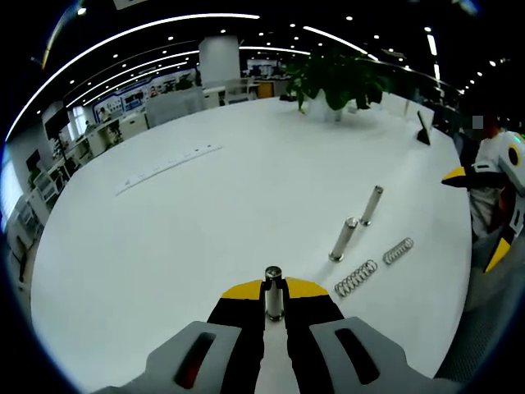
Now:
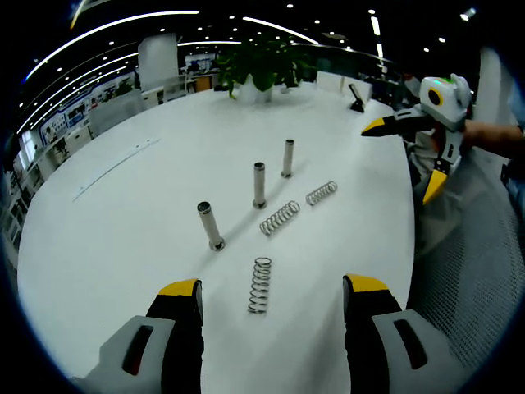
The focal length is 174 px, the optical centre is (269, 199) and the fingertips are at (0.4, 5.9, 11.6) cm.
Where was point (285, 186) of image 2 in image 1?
[362, 236]
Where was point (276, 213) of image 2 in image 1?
[353, 272]
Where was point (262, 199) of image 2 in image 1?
[341, 253]
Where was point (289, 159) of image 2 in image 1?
[373, 208]
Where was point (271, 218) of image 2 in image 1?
[347, 279]
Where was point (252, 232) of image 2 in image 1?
[325, 290]
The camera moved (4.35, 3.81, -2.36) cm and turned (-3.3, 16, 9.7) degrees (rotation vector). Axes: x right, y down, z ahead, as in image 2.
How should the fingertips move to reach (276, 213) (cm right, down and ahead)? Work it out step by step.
Match in image 1: (353, 272)
Lens distortion: too large to triangulate
Depth by eye ~ 20.1 cm
Right of the camera = (x - centre x) * depth / focal length = (276 - 269) * 20.1 / 174 = 0.8 cm
Down from the camera = (y - centre y) * depth / focal length = (213 - 199) * 20.1 / 174 = 1.6 cm
Offset = (right, down, depth) - fingertips = (0.8, 1.6, 20.1) - (0.4, 5.9, 11.6) = (0.4, -4.3, 8.5) cm
Is that point where the fingertips would close? no
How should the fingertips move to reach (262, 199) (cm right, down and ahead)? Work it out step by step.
Match in image 1: (341, 253)
Lens distortion: too large to triangulate
Depth by eye ~ 21.3 cm
Right of the camera = (x - centre x) * depth / focal length = (262 - 269) * 21.3 / 174 = -0.9 cm
Down from the camera = (y - centre y) * depth / focal length = (199 - 199) * 21.3 / 174 = 0.0 cm
Offset = (right, down, depth) - fingertips = (-0.9, 0.0, 21.3) - (0.4, 5.9, 11.6) = (-1.3, -5.9, 9.7) cm
Is that point where the fingertips would close? no
